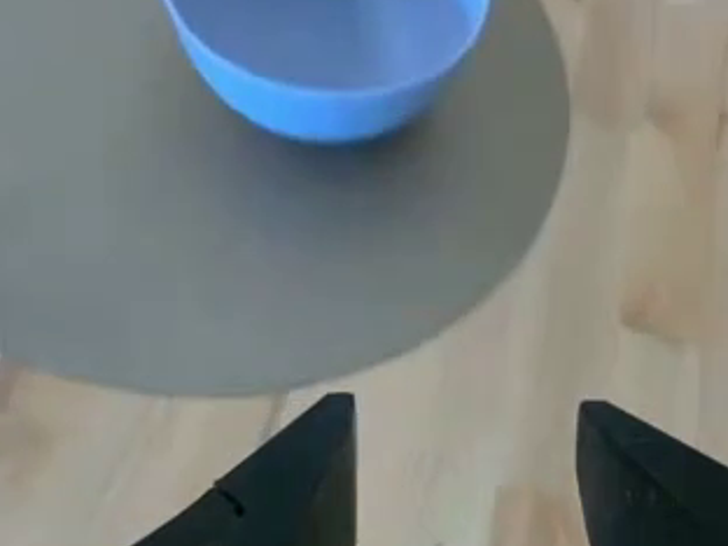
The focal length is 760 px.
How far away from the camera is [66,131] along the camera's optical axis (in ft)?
1.25

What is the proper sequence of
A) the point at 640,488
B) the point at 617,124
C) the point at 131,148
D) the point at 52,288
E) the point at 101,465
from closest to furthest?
the point at 640,488 → the point at 101,465 → the point at 52,288 → the point at 131,148 → the point at 617,124

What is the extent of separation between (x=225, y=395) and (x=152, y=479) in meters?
0.04

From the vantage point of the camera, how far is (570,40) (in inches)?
17.64

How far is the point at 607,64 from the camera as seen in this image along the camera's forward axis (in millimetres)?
442

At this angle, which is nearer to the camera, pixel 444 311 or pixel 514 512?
pixel 514 512

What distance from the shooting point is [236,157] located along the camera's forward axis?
385 millimetres

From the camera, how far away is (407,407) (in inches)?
13.19

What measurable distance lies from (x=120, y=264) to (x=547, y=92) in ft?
0.81

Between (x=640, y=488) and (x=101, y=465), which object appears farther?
(x=101, y=465)

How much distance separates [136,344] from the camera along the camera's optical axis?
336mm

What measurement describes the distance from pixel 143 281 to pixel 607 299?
22.3cm

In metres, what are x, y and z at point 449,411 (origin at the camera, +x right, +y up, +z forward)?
(0.039, -0.062, 0.336)

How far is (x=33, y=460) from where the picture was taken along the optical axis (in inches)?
12.19

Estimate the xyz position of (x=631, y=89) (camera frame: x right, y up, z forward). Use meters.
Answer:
(0.156, 0.107, 0.435)

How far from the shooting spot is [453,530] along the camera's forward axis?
31.3cm

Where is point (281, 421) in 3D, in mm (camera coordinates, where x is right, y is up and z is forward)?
(-35, -64, 327)

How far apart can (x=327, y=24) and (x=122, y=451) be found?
0.24 meters

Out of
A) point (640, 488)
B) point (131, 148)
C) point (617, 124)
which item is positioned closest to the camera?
point (640, 488)

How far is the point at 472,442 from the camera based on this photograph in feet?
1.08

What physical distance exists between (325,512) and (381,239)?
29.8 centimetres

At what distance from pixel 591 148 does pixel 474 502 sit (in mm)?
207
